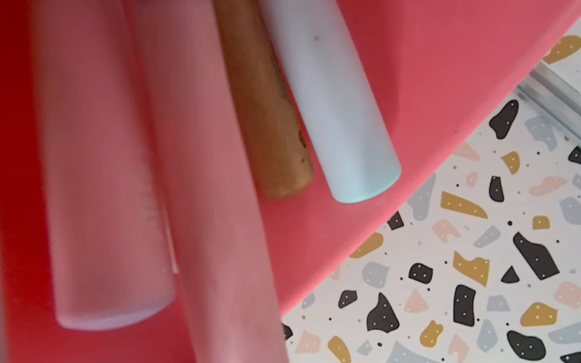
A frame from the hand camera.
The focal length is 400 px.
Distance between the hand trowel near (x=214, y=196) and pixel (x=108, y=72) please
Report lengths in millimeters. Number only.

32

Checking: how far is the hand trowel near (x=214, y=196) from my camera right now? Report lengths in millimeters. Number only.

85

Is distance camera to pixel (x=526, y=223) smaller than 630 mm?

Yep

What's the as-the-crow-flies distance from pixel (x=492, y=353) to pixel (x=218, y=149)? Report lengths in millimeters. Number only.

489

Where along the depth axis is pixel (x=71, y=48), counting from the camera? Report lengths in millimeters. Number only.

81

